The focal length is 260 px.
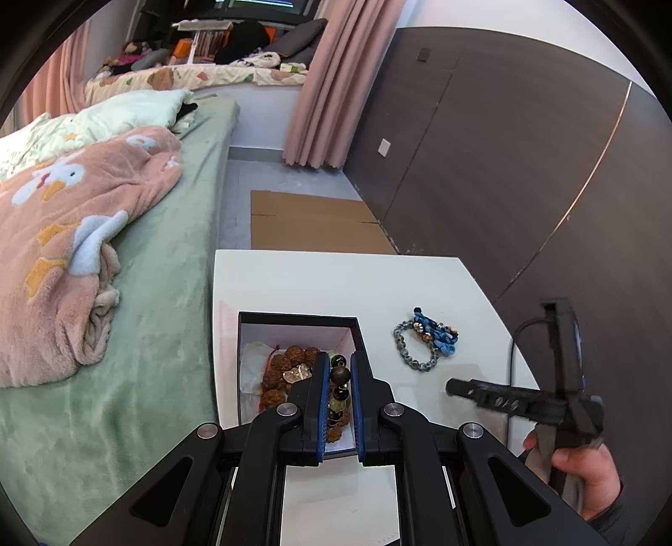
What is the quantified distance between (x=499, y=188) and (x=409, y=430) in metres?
0.894

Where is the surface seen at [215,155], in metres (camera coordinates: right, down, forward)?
(-0.309, -0.343, 0.534)

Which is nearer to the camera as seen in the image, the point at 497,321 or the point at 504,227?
the point at 497,321

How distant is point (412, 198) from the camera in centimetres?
110.9

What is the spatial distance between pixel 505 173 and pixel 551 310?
729mm

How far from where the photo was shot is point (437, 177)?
948mm

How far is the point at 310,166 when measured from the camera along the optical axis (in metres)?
1.668

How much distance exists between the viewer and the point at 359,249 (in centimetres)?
117.1

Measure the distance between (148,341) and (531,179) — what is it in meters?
0.945

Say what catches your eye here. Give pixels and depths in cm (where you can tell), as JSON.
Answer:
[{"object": "dark beaded bracelet", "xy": [339, 384]}, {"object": "bed", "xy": [167, 251], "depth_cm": 28.8}]

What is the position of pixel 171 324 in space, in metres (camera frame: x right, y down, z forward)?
(-0.174, 0.034, 0.229)

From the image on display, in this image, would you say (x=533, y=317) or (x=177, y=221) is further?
(x=533, y=317)

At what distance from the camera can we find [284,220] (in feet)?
3.807

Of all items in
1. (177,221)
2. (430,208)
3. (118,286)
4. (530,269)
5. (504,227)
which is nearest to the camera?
(118,286)

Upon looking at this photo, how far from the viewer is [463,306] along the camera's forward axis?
0.388m

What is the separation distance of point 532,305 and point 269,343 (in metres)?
0.748

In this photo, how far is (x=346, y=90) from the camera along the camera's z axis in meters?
1.193

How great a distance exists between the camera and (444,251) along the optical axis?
95.3 cm
